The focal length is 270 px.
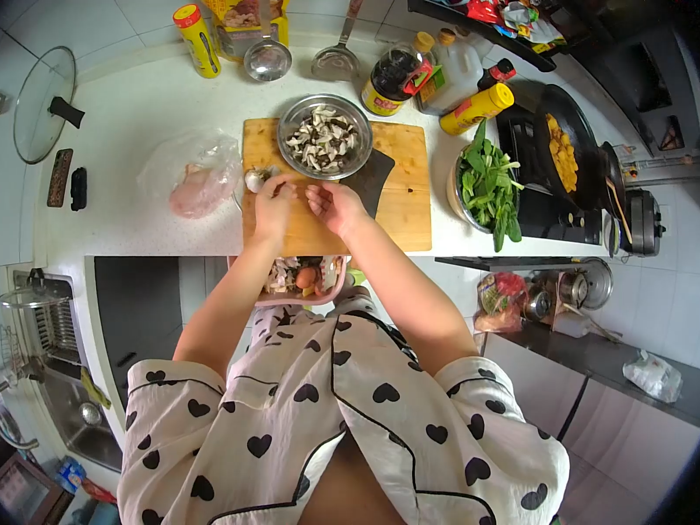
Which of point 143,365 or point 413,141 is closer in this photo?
point 143,365

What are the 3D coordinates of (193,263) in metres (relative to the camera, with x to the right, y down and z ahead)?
(-0.774, 0.008, 1.172)

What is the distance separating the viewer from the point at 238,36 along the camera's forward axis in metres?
0.357

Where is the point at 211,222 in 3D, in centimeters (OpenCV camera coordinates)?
(-28.4, -8.2, 49.7)

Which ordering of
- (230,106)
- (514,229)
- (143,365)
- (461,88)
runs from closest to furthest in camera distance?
(143,365), (461,88), (230,106), (514,229)

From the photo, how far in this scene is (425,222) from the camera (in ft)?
1.937

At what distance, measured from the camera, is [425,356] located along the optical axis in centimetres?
31.3

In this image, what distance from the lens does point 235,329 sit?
336 millimetres

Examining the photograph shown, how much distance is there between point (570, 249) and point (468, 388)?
1170 millimetres

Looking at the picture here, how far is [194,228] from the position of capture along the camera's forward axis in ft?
1.597

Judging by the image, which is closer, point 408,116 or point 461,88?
point 461,88

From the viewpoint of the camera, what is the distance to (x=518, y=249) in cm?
90.0

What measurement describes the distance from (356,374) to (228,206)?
42.3 cm

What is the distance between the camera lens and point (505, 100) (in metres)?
0.390

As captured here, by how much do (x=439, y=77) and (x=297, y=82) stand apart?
320 millimetres

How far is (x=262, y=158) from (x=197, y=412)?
0.469 metres

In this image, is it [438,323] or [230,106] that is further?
[230,106]

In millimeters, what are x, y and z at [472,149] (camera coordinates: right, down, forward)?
(267, -238, 497)

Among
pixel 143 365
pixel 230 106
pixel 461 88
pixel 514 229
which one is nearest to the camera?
pixel 143 365

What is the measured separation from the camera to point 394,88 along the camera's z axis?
1.425 ft

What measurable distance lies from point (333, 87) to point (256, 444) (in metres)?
0.662

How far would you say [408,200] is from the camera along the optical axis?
0.576m

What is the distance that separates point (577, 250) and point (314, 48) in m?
1.384
